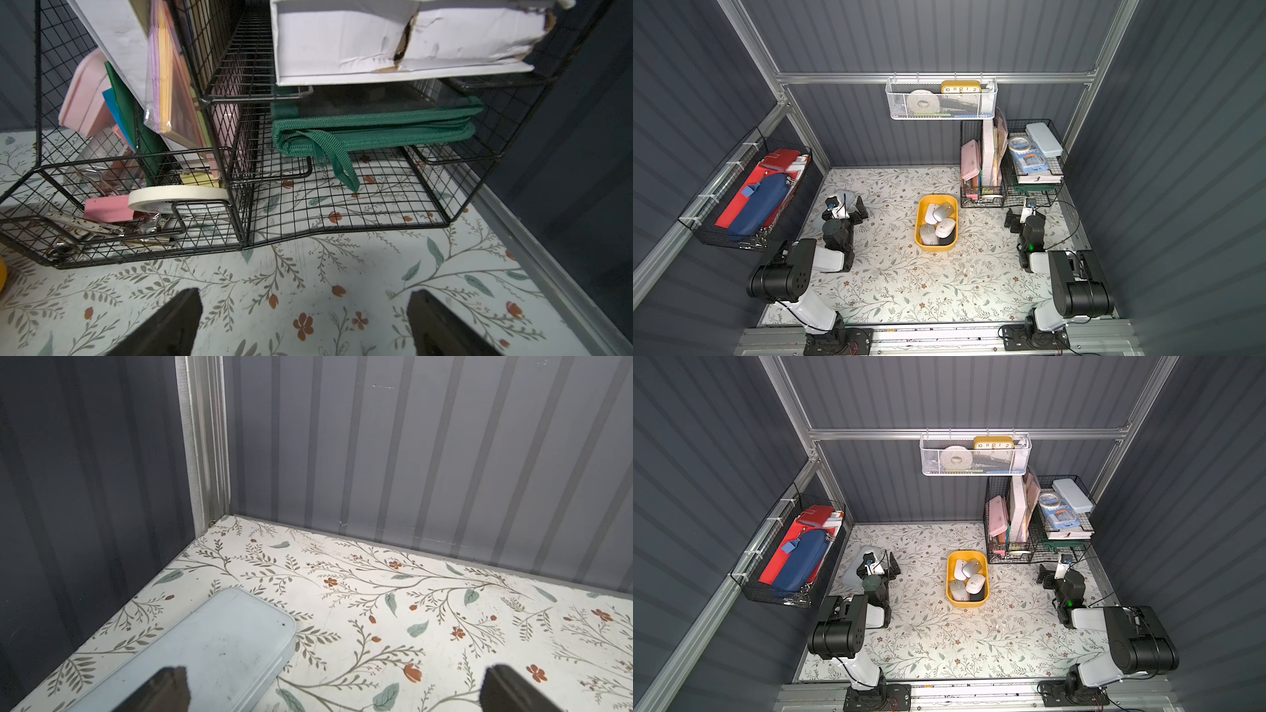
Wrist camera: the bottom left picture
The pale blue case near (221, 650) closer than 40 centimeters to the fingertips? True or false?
True.
